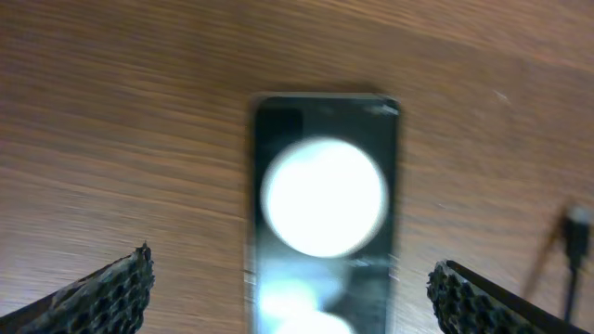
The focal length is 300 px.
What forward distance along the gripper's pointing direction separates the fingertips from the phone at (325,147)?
~66 mm.

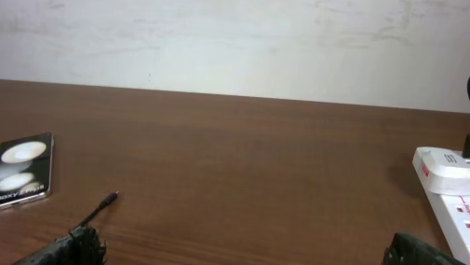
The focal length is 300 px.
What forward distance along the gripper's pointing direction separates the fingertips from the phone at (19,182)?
~250 mm.

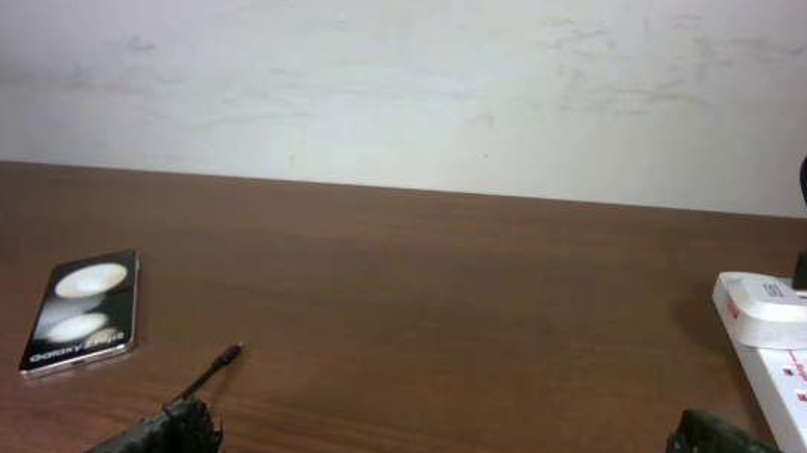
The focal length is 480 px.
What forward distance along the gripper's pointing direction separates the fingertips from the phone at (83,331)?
~246 mm.

